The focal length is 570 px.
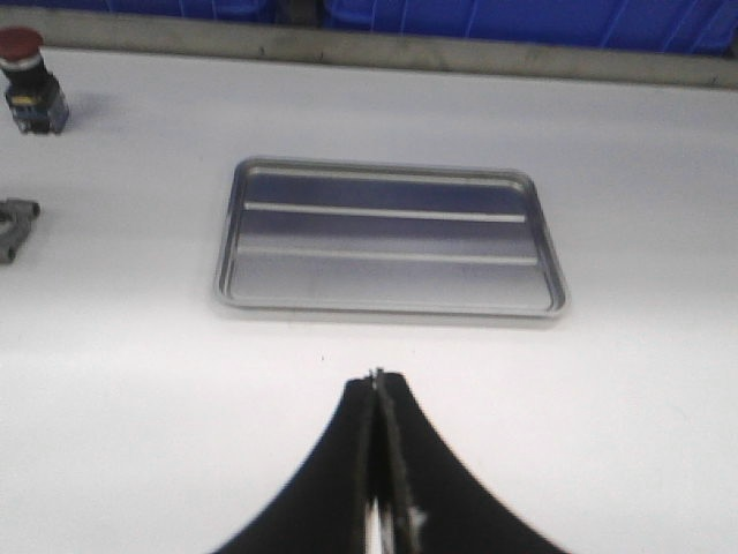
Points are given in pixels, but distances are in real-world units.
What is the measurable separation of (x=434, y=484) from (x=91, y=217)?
391 mm

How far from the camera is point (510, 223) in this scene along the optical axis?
43.2 cm

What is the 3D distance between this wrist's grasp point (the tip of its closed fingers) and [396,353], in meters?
0.240

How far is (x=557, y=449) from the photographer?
1.065 feet

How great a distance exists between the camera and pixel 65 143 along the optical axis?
0.450 m

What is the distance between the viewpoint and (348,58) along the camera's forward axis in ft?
1.815

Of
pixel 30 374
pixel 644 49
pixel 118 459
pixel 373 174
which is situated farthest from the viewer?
pixel 644 49

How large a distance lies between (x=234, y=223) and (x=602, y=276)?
0.267 metres

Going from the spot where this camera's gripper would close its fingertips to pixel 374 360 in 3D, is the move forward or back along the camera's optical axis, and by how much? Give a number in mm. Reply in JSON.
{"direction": "forward", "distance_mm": 234}

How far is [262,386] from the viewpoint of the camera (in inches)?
13.12

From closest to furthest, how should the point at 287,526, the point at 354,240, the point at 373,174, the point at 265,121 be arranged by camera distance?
the point at 287,526 → the point at 354,240 → the point at 373,174 → the point at 265,121

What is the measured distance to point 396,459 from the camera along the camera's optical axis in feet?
0.267

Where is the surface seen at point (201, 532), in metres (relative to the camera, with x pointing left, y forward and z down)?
(0.081, 0.282, 0.132)

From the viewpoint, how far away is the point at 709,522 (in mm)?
306

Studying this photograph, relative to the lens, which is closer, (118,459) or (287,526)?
(287,526)

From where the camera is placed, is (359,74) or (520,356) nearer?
(520,356)

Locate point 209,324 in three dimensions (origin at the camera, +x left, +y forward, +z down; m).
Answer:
(0.098, 0.356, 0.038)

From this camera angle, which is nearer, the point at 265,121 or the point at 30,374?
the point at 30,374

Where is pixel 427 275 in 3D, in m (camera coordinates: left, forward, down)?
(-0.043, 0.394, 0.008)

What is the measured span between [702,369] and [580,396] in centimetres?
8.9

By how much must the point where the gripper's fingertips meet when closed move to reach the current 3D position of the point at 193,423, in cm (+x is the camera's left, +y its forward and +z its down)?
(9.8, 20.0, 5.6)

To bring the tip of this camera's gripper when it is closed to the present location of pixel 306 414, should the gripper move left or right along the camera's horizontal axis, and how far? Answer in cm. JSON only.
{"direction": "left", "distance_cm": 3.7}

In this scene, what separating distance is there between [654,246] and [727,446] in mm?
156

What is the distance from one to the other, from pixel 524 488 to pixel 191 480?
0.578 feet

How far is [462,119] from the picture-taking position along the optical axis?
51.7 cm

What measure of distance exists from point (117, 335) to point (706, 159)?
500 millimetres

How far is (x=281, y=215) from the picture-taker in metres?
0.418
